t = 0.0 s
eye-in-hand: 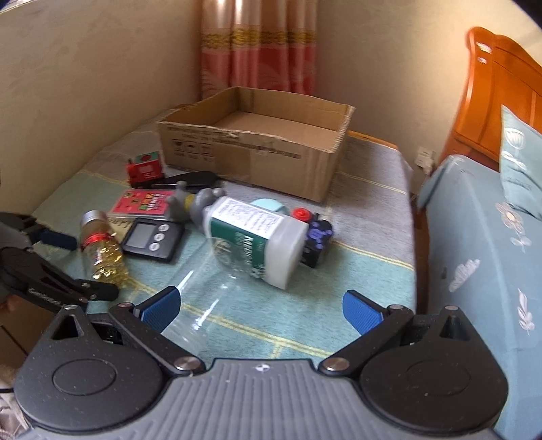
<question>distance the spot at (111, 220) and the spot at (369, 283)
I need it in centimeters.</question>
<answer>32.4</answer>
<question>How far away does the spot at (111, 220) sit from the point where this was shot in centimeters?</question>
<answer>29.3</answer>
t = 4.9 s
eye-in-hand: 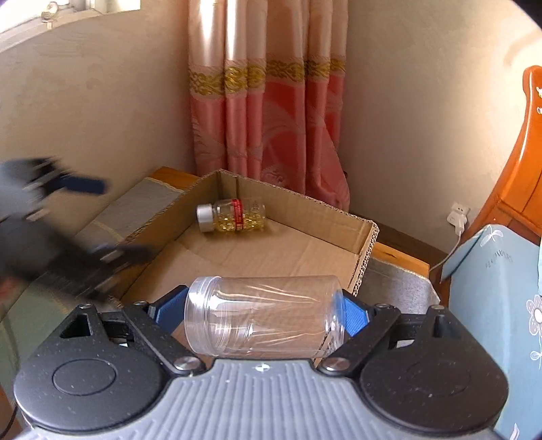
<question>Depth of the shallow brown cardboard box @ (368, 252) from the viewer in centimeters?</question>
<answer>26.7</answer>
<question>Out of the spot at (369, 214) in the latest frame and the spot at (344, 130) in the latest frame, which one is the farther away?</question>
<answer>spot at (369, 214) in the latest frame</answer>
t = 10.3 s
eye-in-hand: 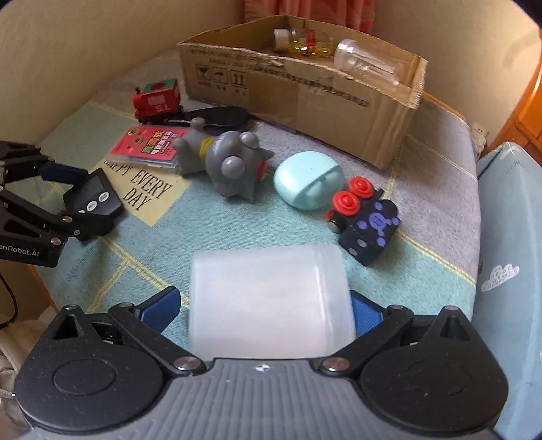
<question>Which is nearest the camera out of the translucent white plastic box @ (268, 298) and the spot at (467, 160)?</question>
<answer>translucent white plastic box @ (268, 298)</answer>
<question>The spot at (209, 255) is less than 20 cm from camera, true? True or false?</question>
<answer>true</answer>
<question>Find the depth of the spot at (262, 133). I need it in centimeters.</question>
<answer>24.2</answer>
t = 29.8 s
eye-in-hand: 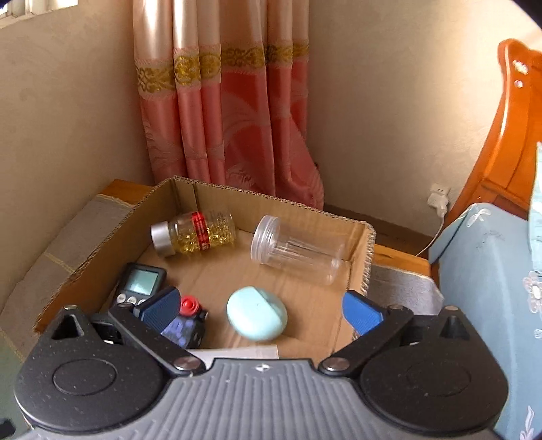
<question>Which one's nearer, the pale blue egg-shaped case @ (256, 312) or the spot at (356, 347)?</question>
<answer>spot at (356, 347)</answer>
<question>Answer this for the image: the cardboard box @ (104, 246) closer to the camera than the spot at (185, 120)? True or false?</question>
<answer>true</answer>
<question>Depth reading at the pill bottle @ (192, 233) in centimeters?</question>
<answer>26.5</answer>
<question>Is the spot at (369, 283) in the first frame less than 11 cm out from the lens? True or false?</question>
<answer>false</answer>
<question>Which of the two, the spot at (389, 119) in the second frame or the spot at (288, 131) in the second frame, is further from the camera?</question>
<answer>spot at (389, 119) in the second frame</answer>
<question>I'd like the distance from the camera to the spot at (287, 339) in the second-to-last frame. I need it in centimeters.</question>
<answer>11.6</answer>
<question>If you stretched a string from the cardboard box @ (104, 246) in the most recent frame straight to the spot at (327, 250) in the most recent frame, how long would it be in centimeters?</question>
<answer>24.0</answer>
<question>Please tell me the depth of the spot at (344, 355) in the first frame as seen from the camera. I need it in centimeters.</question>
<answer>6.0</answer>
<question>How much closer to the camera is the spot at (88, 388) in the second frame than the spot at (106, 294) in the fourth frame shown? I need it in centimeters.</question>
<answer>19.9</answer>
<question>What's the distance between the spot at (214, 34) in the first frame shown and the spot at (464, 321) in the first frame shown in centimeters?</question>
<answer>73.9</answer>
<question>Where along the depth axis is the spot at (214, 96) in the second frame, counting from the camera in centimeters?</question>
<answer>44.3</answer>
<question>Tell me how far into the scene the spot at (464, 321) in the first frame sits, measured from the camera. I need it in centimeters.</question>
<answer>6.6</answer>
